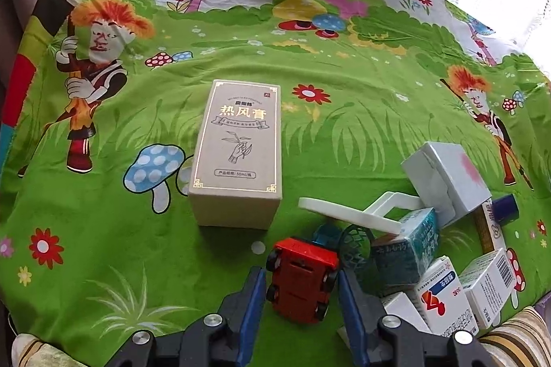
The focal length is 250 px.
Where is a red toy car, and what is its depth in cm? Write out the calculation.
Pixel: (300, 287)
Opposite edges: (271, 273), (331, 291)
Size in the image = √((331 - 271)² + (291 - 273)²) = 63 px
Real size ≈ 3.5 cm
Depth = focal length · real size / size in the image = 250 · 3.5 / 63 = 13.9 cm
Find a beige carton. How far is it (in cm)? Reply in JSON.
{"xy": [238, 148], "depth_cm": 13.8}
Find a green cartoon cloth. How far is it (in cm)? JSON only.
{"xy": [104, 252], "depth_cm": 13.2}
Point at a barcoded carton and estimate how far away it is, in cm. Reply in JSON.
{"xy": [486, 285], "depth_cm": 14.7}
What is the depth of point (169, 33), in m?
0.24
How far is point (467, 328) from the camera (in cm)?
13.1
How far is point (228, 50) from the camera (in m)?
0.26
